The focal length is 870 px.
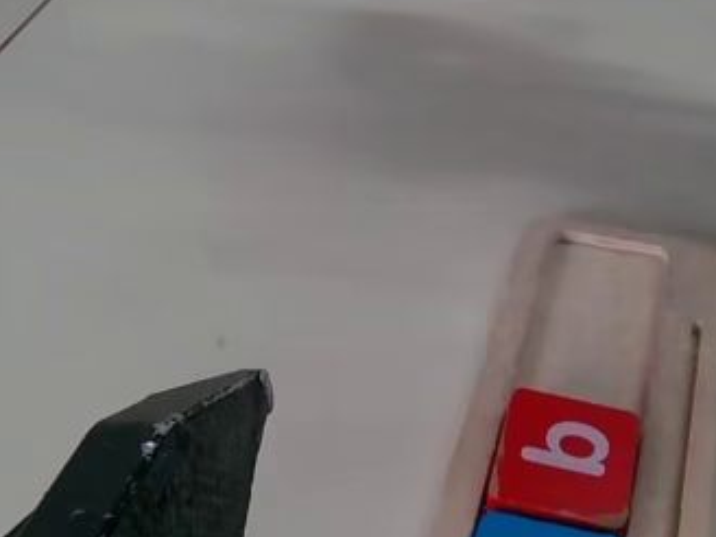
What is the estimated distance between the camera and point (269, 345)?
0.222 meters

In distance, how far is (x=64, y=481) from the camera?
0.073m

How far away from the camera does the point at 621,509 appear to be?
0.173 m

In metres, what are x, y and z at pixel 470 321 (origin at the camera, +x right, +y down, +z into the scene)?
(0.029, 0.014, 0.223)

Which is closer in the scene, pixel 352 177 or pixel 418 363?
pixel 418 363

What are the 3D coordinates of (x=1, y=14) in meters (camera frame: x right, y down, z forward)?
(-0.126, -0.090, 0.337)

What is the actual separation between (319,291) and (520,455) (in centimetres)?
7.6

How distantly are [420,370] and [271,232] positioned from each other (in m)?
0.065

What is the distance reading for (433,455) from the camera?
0.197m

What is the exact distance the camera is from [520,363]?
209 mm

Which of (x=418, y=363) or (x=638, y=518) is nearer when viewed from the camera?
(x=638, y=518)

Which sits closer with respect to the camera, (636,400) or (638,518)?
(638,518)

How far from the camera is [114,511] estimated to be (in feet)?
0.222

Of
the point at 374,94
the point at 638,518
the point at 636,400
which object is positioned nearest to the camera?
the point at 638,518

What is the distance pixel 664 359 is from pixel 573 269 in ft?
0.123

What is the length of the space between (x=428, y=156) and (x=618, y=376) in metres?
0.100

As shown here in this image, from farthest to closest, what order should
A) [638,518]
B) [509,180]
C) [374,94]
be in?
[374,94], [509,180], [638,518]

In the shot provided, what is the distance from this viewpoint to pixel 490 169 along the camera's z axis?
266 millimetres

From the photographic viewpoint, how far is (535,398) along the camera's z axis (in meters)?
0.193

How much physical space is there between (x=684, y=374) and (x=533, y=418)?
0.043 m

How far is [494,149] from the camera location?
272 mm

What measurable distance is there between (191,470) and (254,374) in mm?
20

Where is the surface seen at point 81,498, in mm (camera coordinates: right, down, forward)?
(-22, 18, 70)
